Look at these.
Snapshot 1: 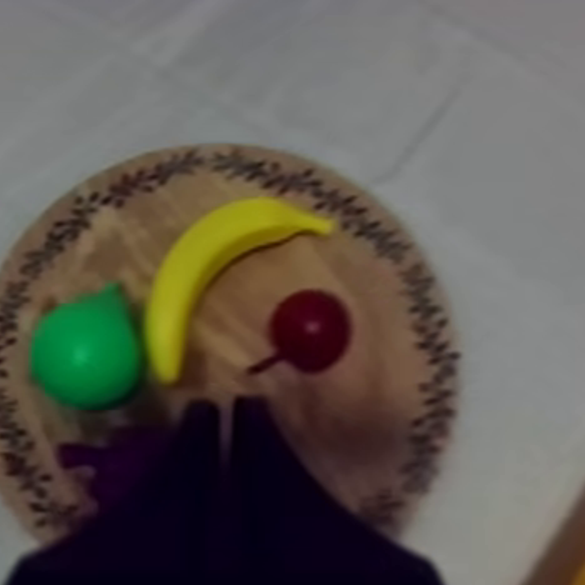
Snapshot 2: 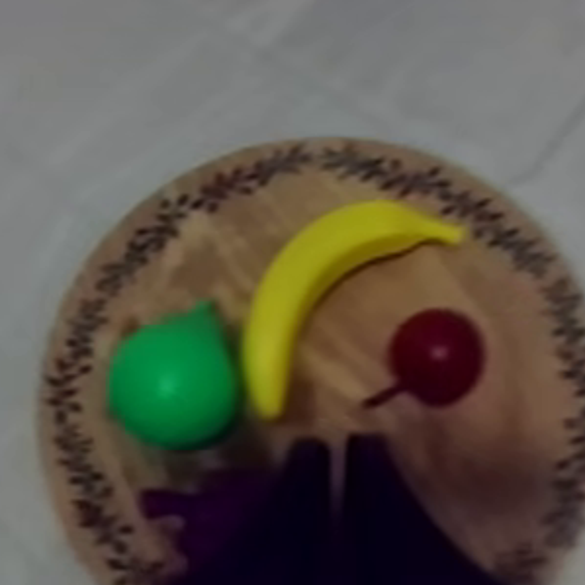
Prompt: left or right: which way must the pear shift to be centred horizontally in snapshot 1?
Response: right

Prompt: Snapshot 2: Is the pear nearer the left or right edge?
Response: left

